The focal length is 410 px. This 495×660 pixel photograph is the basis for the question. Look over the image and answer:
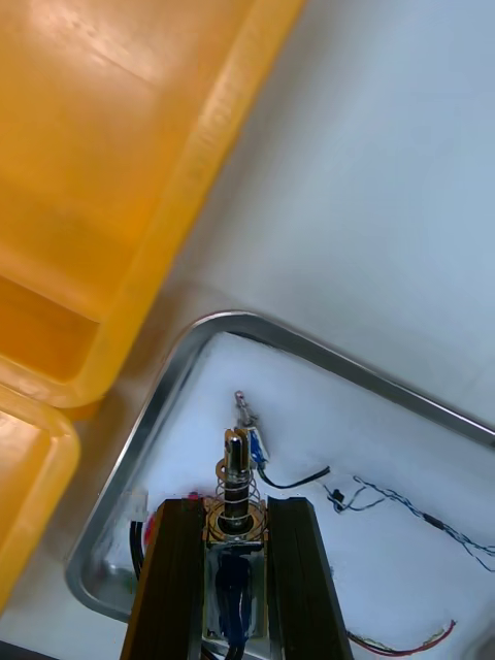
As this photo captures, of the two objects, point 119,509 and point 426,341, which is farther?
point 119,509

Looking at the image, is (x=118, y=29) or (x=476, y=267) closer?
(x=118, y=29)

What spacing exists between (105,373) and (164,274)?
57 mm

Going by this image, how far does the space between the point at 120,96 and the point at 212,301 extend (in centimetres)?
12.3

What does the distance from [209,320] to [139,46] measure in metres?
0.146

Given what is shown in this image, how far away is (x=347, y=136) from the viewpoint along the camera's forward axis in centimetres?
22.2

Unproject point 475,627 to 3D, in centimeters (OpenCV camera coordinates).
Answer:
(19.6, 25.3, 33.1)

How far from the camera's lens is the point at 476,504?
295 mm

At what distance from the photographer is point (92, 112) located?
0.706ft

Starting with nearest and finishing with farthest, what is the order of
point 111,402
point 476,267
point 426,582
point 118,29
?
point 118,29 < point 476,267 < point 111,402 < point 426,582

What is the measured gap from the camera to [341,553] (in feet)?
1.016

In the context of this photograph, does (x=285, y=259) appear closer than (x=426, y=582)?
Yes

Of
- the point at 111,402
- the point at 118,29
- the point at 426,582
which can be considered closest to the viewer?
the point at 118,29

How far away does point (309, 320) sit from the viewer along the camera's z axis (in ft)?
0.837

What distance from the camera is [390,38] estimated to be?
20.7cm

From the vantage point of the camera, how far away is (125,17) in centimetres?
20.2

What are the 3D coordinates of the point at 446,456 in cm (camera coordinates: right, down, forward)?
(14.6, 9.6, 28.2)

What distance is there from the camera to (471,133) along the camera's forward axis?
22.2cm

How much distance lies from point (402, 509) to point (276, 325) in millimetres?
185

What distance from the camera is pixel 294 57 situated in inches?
8.25

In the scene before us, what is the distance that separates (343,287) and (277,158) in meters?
0.085

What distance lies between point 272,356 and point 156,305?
3.14 inches

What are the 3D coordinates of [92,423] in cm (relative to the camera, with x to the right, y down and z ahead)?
(-9.9, 7.1, 27.6)
